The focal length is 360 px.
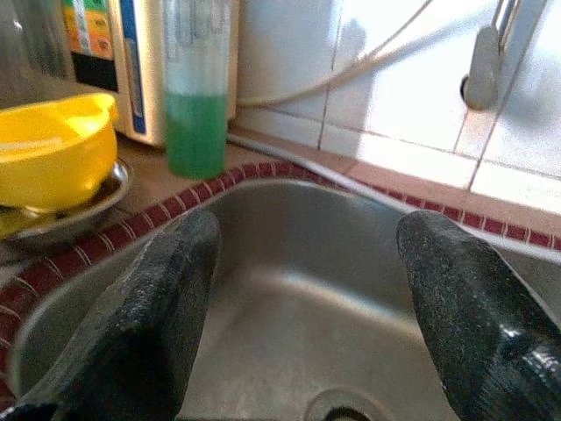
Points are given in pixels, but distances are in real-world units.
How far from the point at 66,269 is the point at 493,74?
369mm

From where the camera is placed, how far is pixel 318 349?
38.6 cm

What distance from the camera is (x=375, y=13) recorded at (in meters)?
0.391

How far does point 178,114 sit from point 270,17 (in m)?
0.211

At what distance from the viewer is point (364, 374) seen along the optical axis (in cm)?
36.5

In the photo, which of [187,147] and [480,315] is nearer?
[480,315]

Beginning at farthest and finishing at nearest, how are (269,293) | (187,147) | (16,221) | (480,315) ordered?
(269,293), (187,147), (16,221), (480,315)

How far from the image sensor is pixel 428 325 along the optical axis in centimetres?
8.1

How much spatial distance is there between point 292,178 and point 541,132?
26.4 cm

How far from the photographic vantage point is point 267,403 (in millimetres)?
332

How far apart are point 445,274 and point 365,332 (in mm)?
366

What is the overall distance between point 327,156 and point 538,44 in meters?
0.240

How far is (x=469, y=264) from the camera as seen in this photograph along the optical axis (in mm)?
70

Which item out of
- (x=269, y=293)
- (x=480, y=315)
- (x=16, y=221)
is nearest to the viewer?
(x=480, y=315)

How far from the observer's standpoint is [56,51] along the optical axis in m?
0.366

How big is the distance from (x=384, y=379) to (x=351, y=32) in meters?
0.384

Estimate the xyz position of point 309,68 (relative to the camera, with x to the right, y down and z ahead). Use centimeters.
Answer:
(4.0, -17.4, 44.9)

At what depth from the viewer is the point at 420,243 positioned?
3.47 inches

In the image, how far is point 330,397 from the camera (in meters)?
0.341

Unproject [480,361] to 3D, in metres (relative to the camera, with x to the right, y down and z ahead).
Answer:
(0.036, 0.028, 0.062)

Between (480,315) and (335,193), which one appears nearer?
(480,315)

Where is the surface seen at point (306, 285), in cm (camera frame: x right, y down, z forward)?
(3.6, 10.1, 44.8)

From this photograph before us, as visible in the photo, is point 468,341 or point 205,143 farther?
point 205,143
